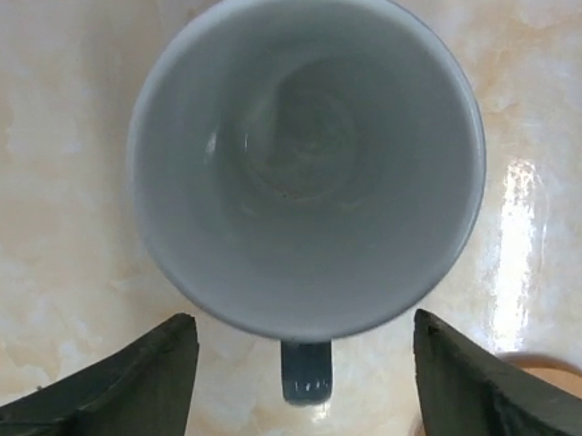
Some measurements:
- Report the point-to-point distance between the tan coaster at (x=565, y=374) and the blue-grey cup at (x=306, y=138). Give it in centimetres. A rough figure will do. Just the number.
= 14
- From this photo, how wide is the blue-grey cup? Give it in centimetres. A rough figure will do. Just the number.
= 7
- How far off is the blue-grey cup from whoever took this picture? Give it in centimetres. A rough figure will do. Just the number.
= 18
